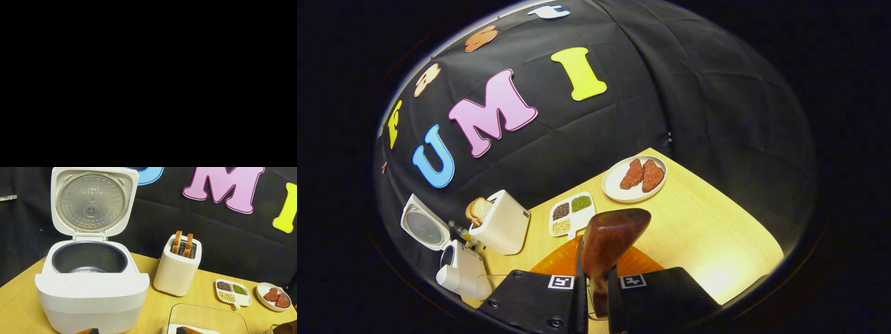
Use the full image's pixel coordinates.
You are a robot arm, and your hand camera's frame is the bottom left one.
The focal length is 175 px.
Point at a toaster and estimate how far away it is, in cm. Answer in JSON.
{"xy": [177, 270], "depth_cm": 52.8}
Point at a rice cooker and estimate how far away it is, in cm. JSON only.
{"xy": [92, 293], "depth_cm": 29.2}
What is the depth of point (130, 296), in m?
0.305
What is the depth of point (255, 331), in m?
0.425
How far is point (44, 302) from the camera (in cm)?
29.2
